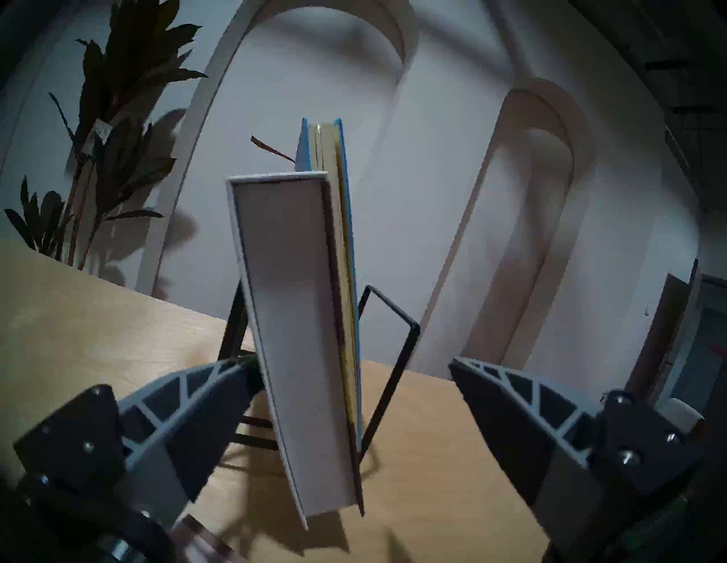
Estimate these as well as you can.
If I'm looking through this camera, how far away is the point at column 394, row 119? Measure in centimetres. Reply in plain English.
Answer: The point at column 394, row 119 has a depth from the camera of 115.9 centimetres.
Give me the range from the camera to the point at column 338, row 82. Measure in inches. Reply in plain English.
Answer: The camera is separated from the point at column 338, row 82 by 48.9 inches.
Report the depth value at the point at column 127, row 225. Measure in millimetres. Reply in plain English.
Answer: The z-distance from the camera to the point at column 127, row 225 is 1013 millimetres.
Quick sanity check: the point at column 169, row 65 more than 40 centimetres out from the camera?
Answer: yes
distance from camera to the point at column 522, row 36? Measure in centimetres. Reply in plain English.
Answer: The point at column 522, row 36 sits 118.6 centimetres from the camera.
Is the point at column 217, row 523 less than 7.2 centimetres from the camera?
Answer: no
